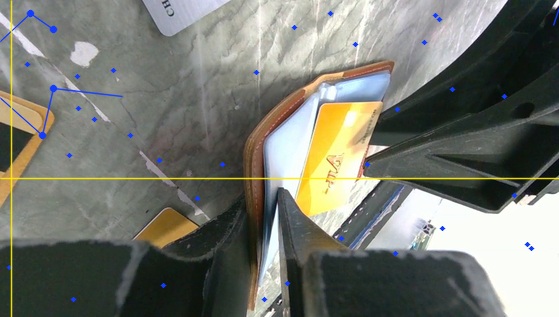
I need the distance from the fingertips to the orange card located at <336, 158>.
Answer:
55 mm
